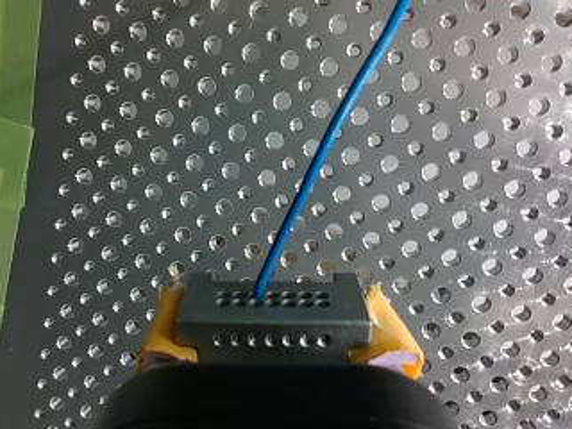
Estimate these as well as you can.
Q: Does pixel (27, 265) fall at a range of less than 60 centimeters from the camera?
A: Yes.
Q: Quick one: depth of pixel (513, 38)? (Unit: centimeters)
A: 25.8 centimeters.
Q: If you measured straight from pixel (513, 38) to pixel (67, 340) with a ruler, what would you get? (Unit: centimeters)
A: 28.7 centimeters.
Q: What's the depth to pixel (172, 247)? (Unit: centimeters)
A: 29.4 centimeters.
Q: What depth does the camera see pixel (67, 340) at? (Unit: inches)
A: 12.3 inches.
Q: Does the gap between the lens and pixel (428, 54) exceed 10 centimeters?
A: Yes.
